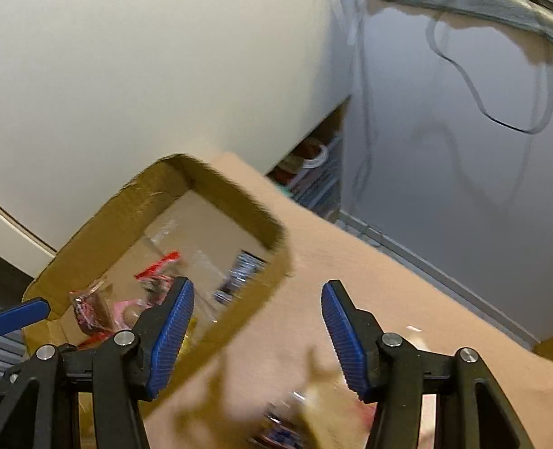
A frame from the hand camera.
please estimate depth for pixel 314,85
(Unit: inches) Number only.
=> 18.6
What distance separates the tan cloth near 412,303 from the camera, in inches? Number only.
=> 8.6
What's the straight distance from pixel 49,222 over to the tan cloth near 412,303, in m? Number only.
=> 0.364
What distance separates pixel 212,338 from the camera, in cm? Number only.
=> 19.1
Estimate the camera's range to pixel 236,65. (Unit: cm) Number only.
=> 31.8
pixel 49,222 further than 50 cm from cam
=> no
